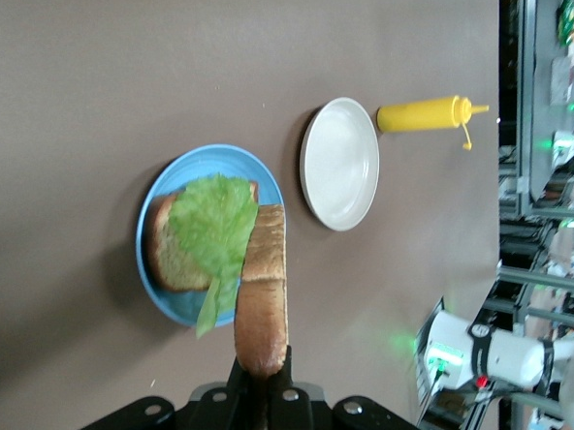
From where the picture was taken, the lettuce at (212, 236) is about 39.0 cm away.
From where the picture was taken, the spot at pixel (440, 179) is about 96.3 cm away.
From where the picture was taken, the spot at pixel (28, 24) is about 29.2 cm away.
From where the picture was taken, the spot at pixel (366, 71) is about 65.7 cm away.
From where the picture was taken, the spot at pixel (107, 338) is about 35.4 cm away.
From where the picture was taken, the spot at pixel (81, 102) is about 32.4 cm away.
